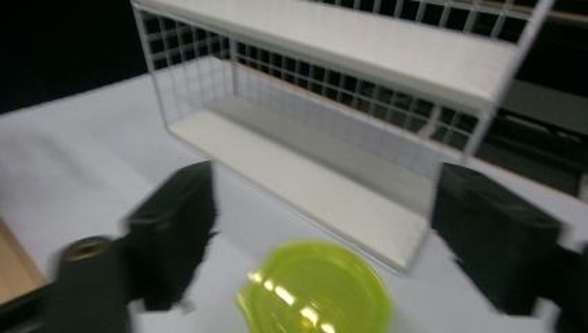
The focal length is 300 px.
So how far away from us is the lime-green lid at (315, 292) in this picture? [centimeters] about 23.4 centimeters
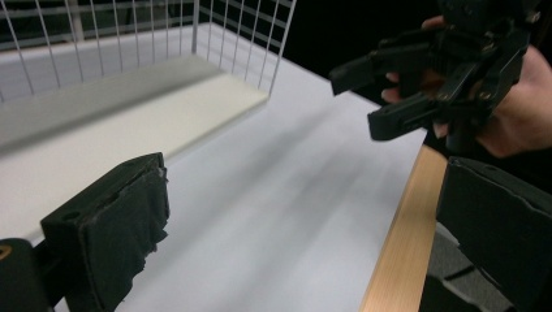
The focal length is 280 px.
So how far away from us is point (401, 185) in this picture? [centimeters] about 36.4 centimeters
